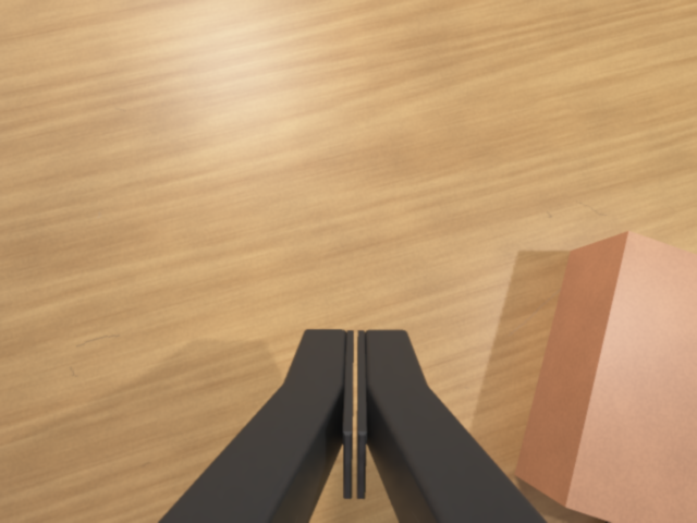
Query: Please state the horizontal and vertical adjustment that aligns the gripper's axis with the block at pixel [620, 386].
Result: 6.2 cm to the right; 1.6 cm down.
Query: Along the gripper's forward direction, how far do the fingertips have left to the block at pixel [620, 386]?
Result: 1.3 cm.
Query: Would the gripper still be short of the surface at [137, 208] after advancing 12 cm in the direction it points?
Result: No.
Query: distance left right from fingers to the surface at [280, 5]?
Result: 2.4 cm to the left.
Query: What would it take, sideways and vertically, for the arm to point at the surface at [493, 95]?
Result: 4.3 cm to the right; 4.2 cm up.
